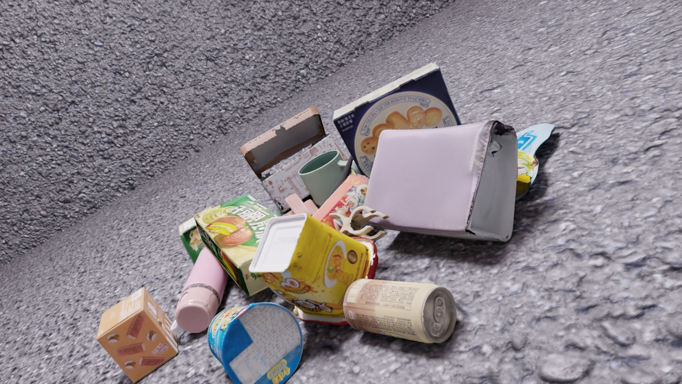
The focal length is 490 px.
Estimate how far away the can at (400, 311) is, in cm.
52.2
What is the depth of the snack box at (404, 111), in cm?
79.2
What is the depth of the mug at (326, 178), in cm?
88.8
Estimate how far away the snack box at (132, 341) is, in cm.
76.3
